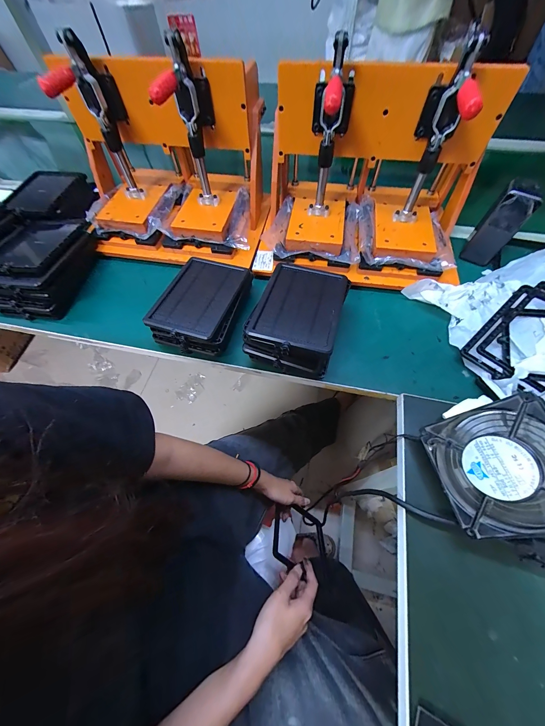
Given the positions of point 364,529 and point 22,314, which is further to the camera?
point 364,529

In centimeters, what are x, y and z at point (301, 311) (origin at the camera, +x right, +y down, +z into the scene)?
(4.1, -7.3, 37.1)

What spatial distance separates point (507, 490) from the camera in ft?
0.842

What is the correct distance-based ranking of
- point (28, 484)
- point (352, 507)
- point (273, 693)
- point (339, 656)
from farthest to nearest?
point (352, 507), point (339, 656), point (273, 693), point (28, 484)

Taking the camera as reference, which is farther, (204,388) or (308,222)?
(204,388)

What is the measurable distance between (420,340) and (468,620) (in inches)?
13.77

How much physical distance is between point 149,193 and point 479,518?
29.67 inches

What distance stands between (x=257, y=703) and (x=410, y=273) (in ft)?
2.193

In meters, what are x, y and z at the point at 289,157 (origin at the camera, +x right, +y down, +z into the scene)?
(0.032, -0.384, 0.491)

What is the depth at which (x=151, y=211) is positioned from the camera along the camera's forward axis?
543mm

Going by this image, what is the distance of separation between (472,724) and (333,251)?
0.581 m

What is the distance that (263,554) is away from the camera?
1.608ft

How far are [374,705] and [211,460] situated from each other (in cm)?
40.5

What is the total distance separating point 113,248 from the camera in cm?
55.0

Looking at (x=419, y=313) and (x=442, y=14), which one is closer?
(x=419, y=313)

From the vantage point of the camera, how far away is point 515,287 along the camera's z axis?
436 mm

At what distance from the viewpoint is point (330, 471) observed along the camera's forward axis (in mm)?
1063

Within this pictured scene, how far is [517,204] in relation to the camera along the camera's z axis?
1.393 feet

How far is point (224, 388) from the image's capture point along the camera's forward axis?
4.079 feet

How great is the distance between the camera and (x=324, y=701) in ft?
1.141

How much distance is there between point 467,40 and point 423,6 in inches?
10.73

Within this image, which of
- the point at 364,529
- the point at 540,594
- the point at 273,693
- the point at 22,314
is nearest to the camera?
the point at 540,594

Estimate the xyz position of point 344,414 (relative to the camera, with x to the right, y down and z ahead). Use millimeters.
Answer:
(325, 233, 1184)
